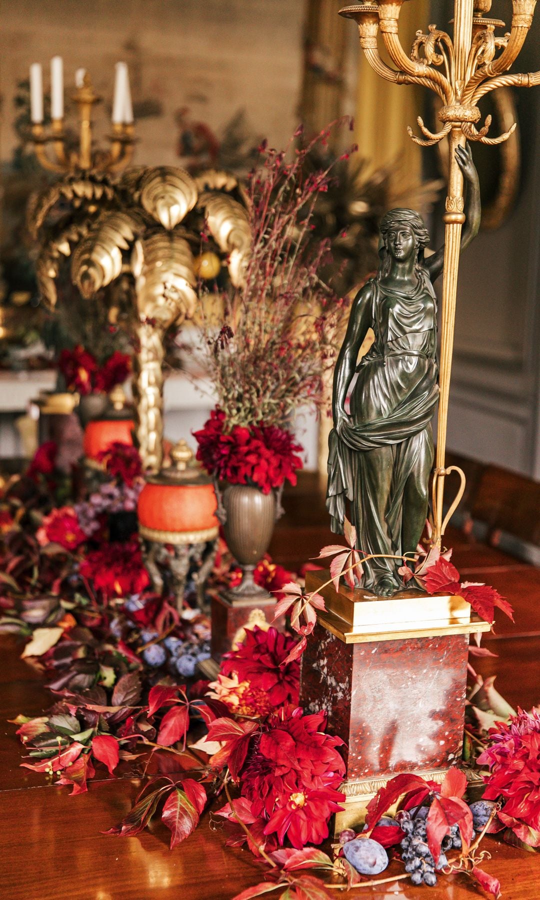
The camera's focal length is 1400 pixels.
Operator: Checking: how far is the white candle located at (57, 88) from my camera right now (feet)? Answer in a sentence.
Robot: The white candle located at (57, 88) sits about 8.6 feet away.
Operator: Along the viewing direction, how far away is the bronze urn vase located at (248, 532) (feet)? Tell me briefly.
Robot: About 5.4 feet from the camera.
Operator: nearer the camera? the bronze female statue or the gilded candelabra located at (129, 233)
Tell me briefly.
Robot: The bronze female statue, it seems.
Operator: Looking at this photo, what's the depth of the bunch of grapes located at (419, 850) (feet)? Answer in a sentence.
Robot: It's roughly 4.2 feet from the lens.
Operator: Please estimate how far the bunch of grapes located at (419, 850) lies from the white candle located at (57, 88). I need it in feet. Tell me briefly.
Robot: approx 5.9 feet
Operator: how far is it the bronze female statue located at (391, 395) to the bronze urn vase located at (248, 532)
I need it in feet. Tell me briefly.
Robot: Roughly 1.2 feet in a straight line.
